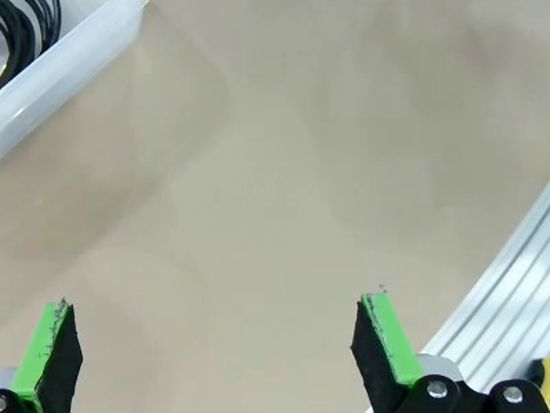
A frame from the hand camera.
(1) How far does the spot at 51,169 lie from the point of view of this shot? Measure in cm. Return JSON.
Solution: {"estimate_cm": 38.4}
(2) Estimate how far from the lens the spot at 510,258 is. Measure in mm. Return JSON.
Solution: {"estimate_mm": 631}
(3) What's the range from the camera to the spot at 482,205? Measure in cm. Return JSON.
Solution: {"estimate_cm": 46.5}
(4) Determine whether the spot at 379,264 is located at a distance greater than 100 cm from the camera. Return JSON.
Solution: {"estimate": false}
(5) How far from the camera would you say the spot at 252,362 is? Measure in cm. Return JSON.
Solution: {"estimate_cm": 39.7}
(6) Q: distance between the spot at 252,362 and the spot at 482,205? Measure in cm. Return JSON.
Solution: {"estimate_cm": 26.5}
